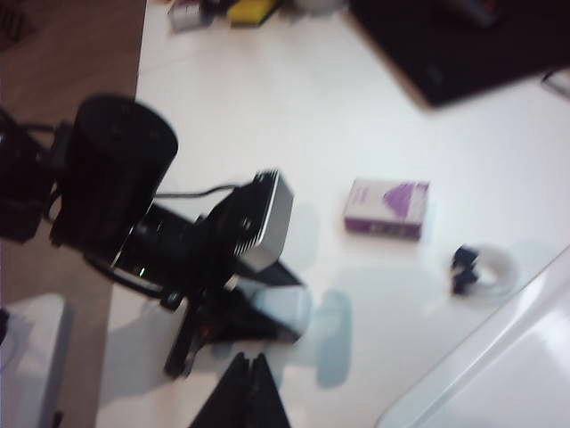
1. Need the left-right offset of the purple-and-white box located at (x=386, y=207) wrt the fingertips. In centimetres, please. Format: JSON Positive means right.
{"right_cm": 9.6}
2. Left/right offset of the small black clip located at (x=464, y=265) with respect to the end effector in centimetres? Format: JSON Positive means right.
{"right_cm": 15.2}
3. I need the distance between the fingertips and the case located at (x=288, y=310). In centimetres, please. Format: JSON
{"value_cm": 26.1}
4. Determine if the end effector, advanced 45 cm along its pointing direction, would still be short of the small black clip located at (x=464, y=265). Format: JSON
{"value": false}
